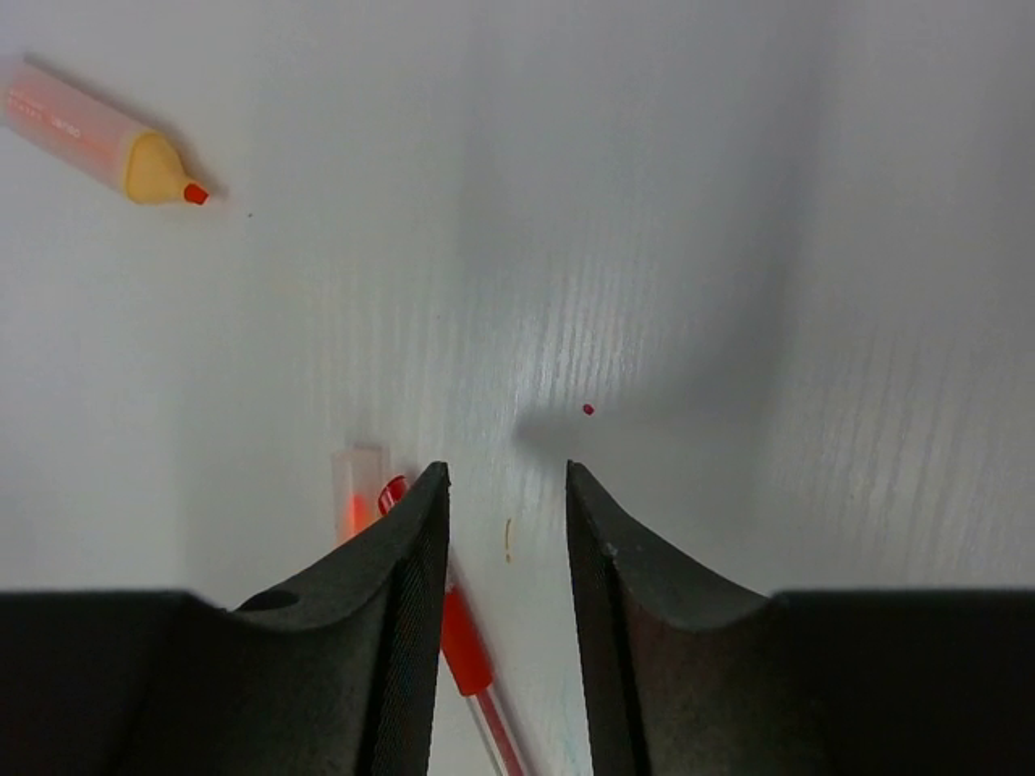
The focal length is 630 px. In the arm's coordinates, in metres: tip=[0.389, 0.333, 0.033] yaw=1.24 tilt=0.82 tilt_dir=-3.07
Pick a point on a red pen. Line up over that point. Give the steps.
Red pen: pixel (464, 653)
Where the gripper would land: (540, 456)
Error right in the image ≈ -0.022 m
Error up in the image ≈ -0.060 m
Image right, in the arm's axes = (cos(yaw), sin(yaw)) = (cos(1.24), sin(1.24)) = (0.325, 0.946)
Image up, in the arm's axes = (-sin(yaw), cos(yaw)) = (-0.946, 0.325)
Move = error right × image right + error up × image up = -0.022 × (0.325, 0.946) + (-0.060) × (-0.946, 0.325) = (0.050, -0.040) m
New position = tip + move = (0.389, 0.333) + (0.050, -0.040) = (0.439, 0.293) m
Distance to move = √(0.050² + (-0.040)²) = 0.064 m
Lined up already (within 0.02 m)? 0.064 ≥ 0.02, so no
